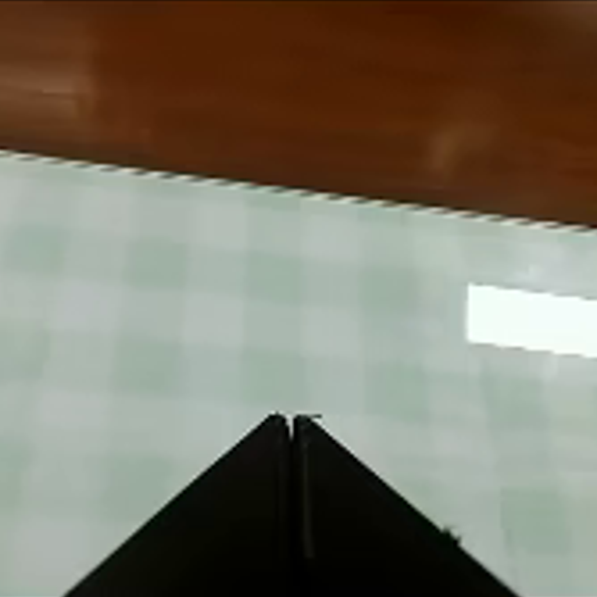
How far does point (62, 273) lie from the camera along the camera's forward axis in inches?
21.29

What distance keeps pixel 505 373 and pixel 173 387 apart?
8.47 inches

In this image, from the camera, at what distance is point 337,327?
1.823 ft

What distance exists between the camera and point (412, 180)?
2.135 feet

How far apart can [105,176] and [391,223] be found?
8.01 inches

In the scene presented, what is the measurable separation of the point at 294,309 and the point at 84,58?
0.884ft

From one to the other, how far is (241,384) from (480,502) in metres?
0.157

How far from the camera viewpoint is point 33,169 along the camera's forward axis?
1.920ft

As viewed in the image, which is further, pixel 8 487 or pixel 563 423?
pixel 563 423

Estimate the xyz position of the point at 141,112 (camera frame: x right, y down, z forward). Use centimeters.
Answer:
(-11.6, -13.7, 63.7)

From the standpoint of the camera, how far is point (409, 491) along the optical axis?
1.626 ft

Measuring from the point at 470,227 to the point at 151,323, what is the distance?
249 mm

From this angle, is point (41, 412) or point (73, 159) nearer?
point (41, 412)

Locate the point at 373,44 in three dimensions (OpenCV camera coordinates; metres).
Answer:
(0.064, -0.218, 0.740)

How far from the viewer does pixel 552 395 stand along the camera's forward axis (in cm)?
55.4

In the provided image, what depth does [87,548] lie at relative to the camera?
44.4cm

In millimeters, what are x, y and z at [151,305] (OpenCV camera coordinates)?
(-92, 5, 539)

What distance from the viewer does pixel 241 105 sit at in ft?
2.167

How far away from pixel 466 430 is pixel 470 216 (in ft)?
0.602

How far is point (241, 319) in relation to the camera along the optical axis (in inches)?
21.47

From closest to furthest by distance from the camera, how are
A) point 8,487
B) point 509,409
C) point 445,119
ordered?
point 8,487 → point 509,409 → point 445,119

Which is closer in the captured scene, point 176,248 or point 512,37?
point 176,248

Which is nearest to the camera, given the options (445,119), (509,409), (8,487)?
(8,487)
